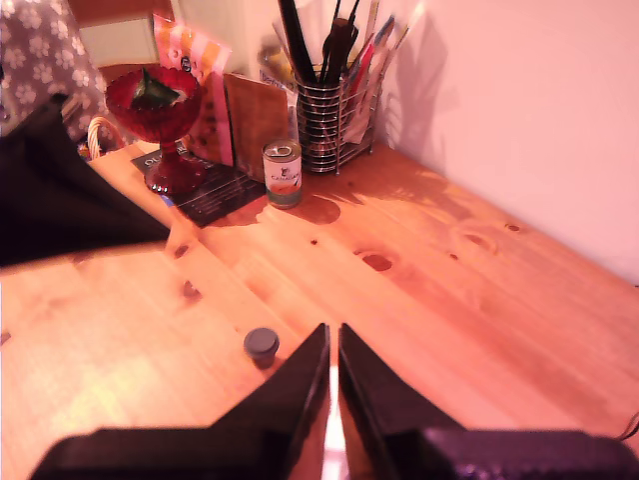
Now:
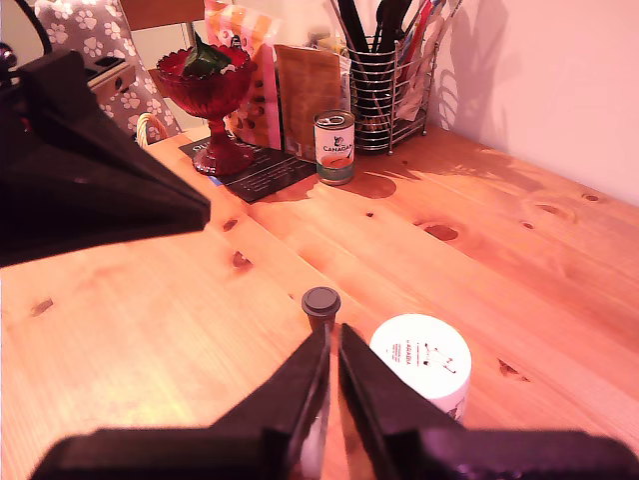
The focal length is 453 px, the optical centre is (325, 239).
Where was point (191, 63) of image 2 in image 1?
[139, 97]
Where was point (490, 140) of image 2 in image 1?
[430, 162]
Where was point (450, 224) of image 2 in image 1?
[386, 253]
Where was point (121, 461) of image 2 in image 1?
on the gripper
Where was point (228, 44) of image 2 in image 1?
[177, 66]
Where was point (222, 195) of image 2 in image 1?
[173, 217]
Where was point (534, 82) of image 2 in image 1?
[469, 117]
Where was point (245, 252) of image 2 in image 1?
[194, 282]
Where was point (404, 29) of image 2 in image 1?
[349, 64]
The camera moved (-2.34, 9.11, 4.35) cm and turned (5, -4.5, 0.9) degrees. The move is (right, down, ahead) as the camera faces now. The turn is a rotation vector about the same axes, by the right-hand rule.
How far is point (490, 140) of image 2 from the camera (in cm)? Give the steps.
In image 1: (430, 162)
Lens distortion: small
With the camera's turn undone = (430, 162) rotated by (-5, 4.5, -0.9) degrees = (466, 199)
Parallax in y = 199 − 140 = 59 px
Pixels from centre = 199 − 239 = -40 px
Depth = (focal length × move down − pixels from centre × move ahead) ÷ parallax = (453 × 9.11 − (-40) × 4.35) ÷ 59 = (4126.83 − (-174)) ÷ 59 = 4300.83 ÷ 59 = 72.9 cm
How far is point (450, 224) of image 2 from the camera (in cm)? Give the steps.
In image 1: (386, 253)
Lens distortion: small
With the camera's turn undone = (386, 253) rotated by (-5, 4.5, -0.9) degrees = (424, 292)
Parallax in y = 292 − 224 = 68 px
Pixels from centre = 292 − 239 = 53 px
Depth = (focal length × move down − pixels from centre × move ahead) ÷ parallax = (453 × 9.11 − 53 × 4.35) ÷ 68 = (4126.83 − 230.55) ÷ 68 = 3896.28 ÷ 68 = 57.3 cm
